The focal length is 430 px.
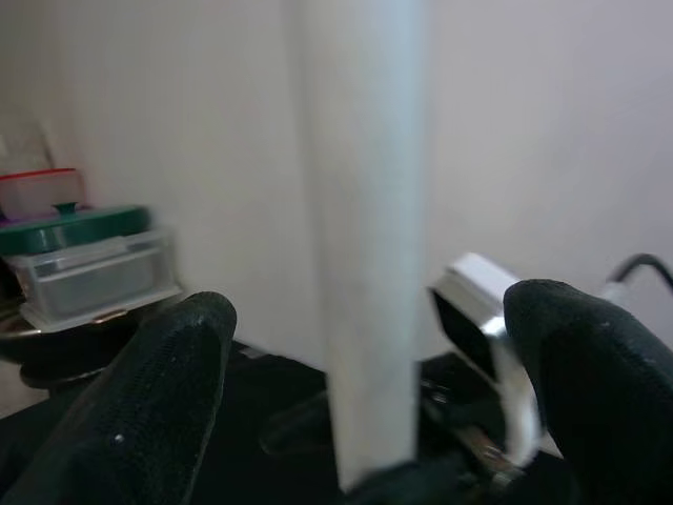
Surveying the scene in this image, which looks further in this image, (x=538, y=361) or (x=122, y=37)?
(x=122, y=37)

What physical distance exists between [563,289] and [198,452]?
77 mm

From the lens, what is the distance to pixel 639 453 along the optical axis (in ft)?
0.208

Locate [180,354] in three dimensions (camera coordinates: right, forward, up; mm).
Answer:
(-28, 73, -17)

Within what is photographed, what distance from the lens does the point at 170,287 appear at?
35.14 inches

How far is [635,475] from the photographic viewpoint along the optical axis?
64mm

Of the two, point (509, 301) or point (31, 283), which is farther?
point (31, 283)

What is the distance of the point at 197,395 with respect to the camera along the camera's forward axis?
0.246 ft

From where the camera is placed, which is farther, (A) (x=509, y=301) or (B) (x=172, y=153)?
(B) (x=172, y=153)

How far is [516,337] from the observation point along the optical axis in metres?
0.093

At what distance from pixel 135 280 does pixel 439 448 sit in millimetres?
797

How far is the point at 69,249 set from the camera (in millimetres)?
784

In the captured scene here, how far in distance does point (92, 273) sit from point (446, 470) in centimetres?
80.8

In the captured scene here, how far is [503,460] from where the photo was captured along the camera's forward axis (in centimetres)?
19.4

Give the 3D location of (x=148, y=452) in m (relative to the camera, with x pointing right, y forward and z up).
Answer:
(-0.028, 0.062, -0.029)

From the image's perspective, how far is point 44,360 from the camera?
787 mm

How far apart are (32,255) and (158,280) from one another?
0.732 feet

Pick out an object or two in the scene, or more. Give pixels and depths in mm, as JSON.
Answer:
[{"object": "lidded box", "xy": [89, 264], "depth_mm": 803}]
